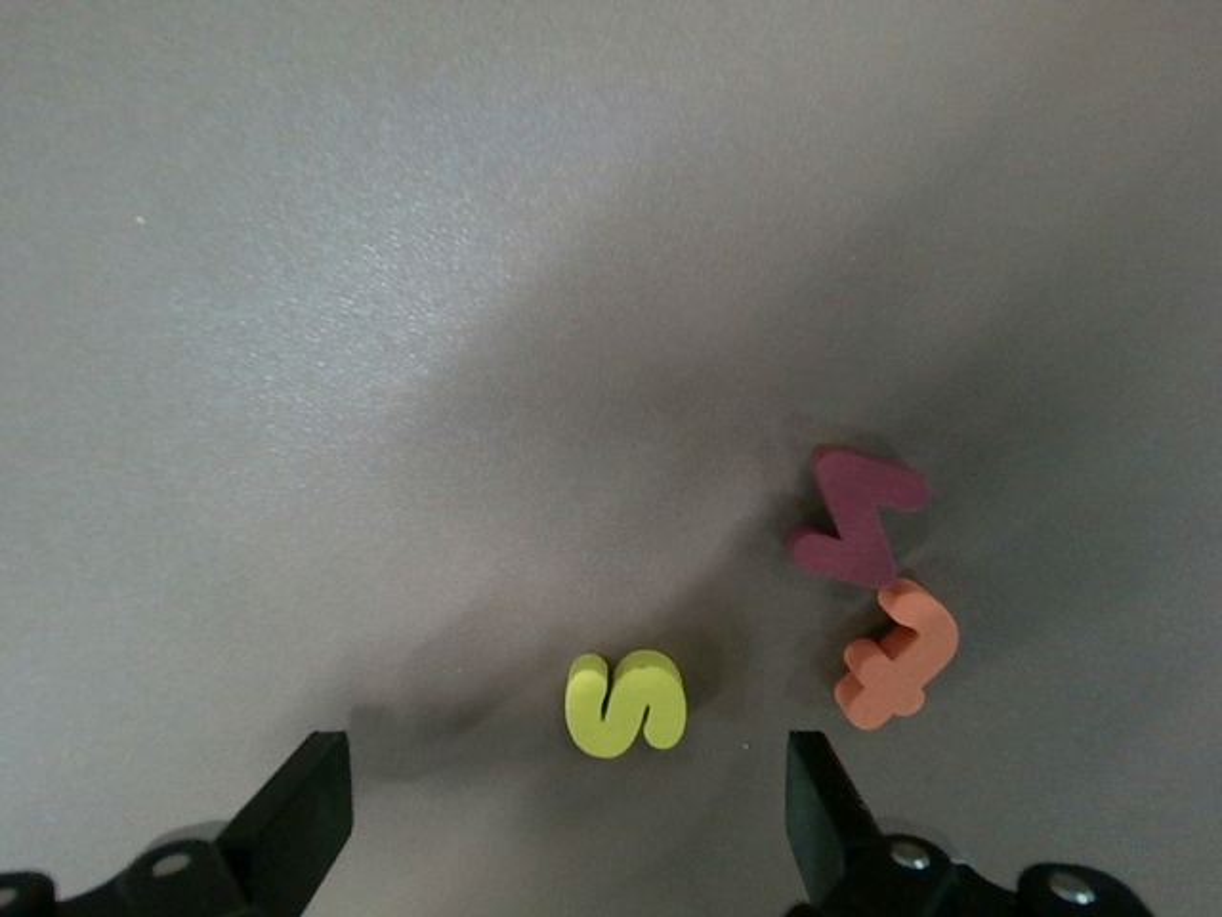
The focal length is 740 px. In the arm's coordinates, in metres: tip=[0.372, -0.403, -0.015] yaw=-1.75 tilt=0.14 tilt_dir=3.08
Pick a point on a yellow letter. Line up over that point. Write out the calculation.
Yellow letter: pixel (604, 725)
Where the gripper would land: (570, 747)
Offset right in the picture ≈ 0.008 m
Offset up in the picture ≈ 0.014 m
Picture right, in the arm's axes = (cos(yaw), sin(yaw)) = (cos(-1.75), sin(-1.75)) = (-0.178, -0.984)
Picture up, in the arm's axes = (-sin(yaw), cos(yaw)) = (0.984, -0.178)
Move = offset right × picture right + offset up × picture up = 0.008 × (-0.178, -0.984) + 0.014 × (0.984, -0.178) = (0.012, -0.010) m
Target = tip + move = (0.372, -0.403) + (0.012, -0.010) = (0.384, -0.413) m
Distance to move = √(0.012² + (-0.010)²) = 0.016 m
Lined up to begin with (within 0.02 m)? 0.016 < 0.02, so yes
